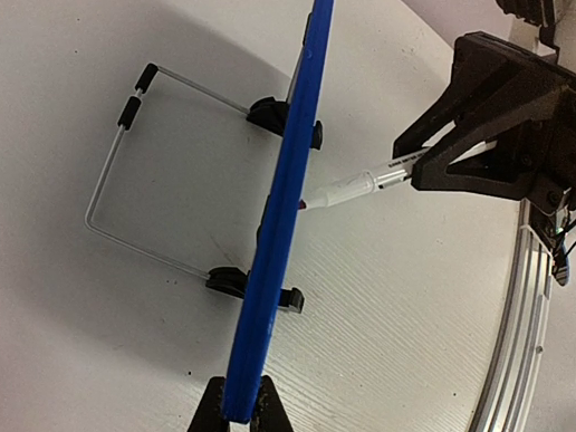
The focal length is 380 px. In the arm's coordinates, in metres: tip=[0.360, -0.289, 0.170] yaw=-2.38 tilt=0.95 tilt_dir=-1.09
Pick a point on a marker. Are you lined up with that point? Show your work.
Marker: pixel (391, 174)
Going straight down, the gripper lands at: (155, 374)
Gap right in the image ≈ 0.065 m
Gap up in the image ≈ 0.079 m
Image right, in the arm's axes = (cos(yaw), sin(yaw)) = (cos(-2.38), sin(-2.38)) = (-0.724, -0.690)
Image up, in the arm's axes = (-sin(yaw), cos(yaw)) = (0.690, -0.724)
Move = gap right × image right + gap up × image up = 0.065 × (-0.724, -0.690) + 0.079 × (0.690, -0.724) = (0.007, -0.102) m
Target = tip + move = (0.360, -0.289) + (0.007, -0.102) = (0.367, -0.391) m
Length of the move = √(0.007² + (-0.102)²) = 0.102 m
Lined up (within 0.02 m)? 0.102 ≥ 0.02, so no
